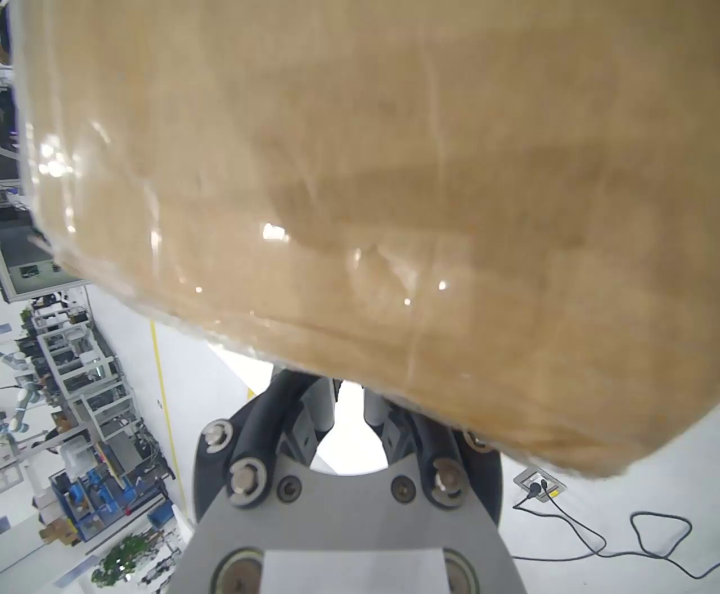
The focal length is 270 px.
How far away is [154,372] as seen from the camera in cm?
280.9

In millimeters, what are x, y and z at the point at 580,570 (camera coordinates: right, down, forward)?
(810, 954, 813)

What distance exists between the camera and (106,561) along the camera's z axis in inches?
157.94

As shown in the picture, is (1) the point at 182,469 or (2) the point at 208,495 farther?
(1) the point at 182,469

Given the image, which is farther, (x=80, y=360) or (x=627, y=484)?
(x=80, y=360)

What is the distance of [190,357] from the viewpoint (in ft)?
6.966

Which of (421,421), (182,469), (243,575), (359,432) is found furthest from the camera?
(182,469)

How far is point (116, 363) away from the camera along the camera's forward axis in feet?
12.326

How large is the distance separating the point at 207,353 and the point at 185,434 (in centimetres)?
165.4

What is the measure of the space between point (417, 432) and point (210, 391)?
7.997 ft

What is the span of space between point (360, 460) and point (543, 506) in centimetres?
92.4

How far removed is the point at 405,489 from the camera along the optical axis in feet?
0.200

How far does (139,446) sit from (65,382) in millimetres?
1414

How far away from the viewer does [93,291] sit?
3.374 meters

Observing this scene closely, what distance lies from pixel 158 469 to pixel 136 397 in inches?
48.30

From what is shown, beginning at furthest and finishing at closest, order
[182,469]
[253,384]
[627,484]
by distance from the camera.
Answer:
[182,469]
[627,484]
[253,384]

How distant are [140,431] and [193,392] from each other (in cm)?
279.2

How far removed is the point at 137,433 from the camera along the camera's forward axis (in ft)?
13.098

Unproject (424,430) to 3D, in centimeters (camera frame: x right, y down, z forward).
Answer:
(2.0, 3.5, 7.2)

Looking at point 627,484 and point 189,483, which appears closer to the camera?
point 627,484

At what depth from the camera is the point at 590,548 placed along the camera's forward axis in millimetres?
773

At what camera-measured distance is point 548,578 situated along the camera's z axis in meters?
0.894

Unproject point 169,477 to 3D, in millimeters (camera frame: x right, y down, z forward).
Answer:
(-2911, 2854, 4095)
